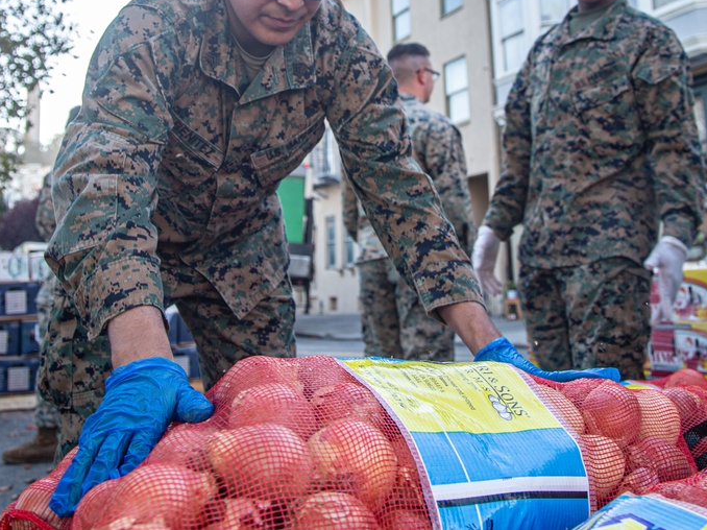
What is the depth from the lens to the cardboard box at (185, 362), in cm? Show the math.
Edge pixels: (185, 347), (190, 380)
True span parallel to the image plane: about 30.0 cm
Span in pixels = sqrt((190 - 185)^2 + (380 - 347)^2) = 33 px
Focal length: about 750 px
Distance from the camera = focal length * true span / span in pixels = 750 * 30.0 / 33 = 681.8 cm
